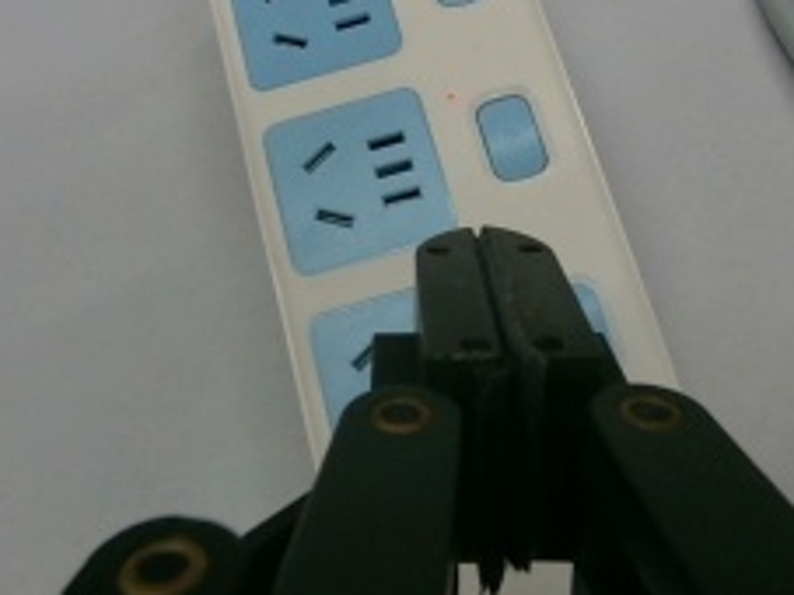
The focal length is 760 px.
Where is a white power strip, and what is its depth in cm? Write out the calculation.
Location: (407, 117)
Opposite edges: (252, 190), (579, 113)
Size in the image = √((579 - 252)² + (190 - 113)²) = 336 px
Actual size ≈ 7.0 cm
Distance = focal length · actual size / size in the image = 760 · 7.0 / 336 = 15.8 cm
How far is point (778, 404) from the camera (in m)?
0.17
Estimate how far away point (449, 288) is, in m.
0.10
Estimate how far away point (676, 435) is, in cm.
6.8
